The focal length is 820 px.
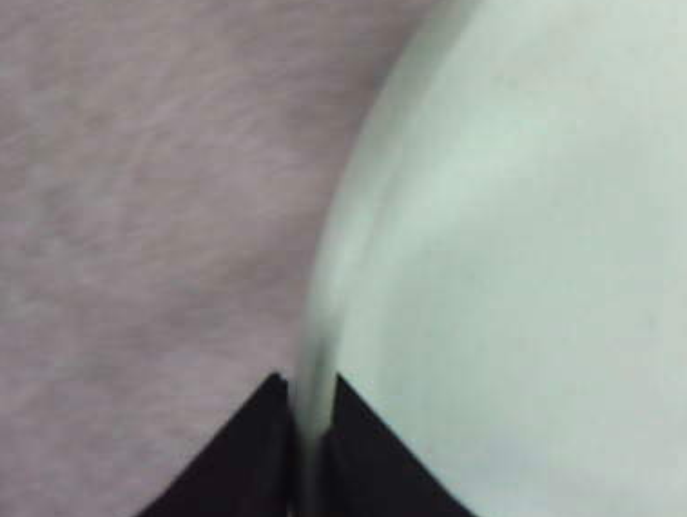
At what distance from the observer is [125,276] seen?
0.260m

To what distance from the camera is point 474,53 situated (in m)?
0.131

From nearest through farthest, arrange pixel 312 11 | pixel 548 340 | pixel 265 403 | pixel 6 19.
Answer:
pixel 265 403, pixel 548 340, pixel 6 19, pixel 312 11

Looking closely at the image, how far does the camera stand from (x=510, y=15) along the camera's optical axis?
0.132 meters

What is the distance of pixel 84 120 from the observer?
246mm

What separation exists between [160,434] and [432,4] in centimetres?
17.2

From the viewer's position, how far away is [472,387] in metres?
0.153

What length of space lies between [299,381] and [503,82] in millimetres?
62

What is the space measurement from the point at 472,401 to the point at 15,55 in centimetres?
17.2

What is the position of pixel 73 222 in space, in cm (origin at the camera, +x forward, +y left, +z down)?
(25.0, 8.4, -1.1)

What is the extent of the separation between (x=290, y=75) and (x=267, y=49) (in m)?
0.011

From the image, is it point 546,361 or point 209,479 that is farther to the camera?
point 546,361

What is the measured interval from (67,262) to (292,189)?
0.076 m

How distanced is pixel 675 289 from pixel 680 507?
0.048 metres

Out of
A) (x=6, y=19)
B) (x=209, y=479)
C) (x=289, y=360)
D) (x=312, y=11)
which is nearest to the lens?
(x=209, y=479)

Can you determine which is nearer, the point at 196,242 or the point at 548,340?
the point at 548,340

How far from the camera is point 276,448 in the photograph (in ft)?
0.331

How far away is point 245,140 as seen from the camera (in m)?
0.264

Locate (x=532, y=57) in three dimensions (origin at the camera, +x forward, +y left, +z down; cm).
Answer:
(13.8, -3.2, -3.4)

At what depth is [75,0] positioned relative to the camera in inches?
9.48

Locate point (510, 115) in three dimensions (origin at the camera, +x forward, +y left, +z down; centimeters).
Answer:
(14.1, -2.9, -2.5)

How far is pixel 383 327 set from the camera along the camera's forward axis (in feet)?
0.461

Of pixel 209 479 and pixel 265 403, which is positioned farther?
pixel 265 403
